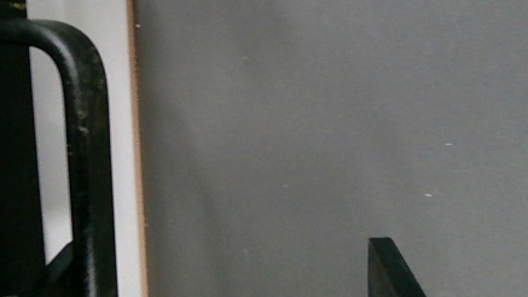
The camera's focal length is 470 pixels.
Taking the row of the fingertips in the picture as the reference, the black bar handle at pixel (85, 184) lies above it.
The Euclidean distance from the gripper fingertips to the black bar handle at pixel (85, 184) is 6.8 centimetres.
